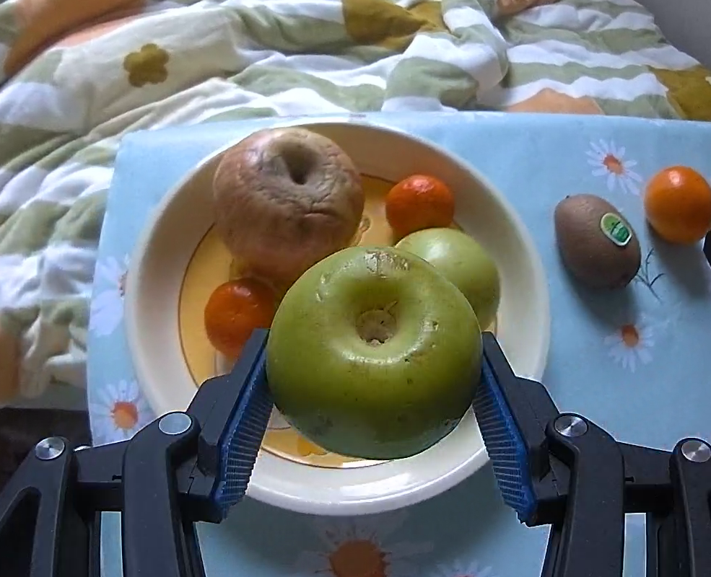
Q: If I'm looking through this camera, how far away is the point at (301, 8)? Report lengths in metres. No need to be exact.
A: 0.56 metres
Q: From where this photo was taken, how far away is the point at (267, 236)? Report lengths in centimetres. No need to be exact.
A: 18 centimetres
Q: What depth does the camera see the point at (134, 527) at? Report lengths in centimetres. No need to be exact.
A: 5 centimetres
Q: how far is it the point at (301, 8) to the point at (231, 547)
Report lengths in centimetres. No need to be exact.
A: 65 centimetres
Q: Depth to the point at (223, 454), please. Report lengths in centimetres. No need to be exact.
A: 7 centimetres
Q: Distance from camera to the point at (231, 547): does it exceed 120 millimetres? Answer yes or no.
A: yes
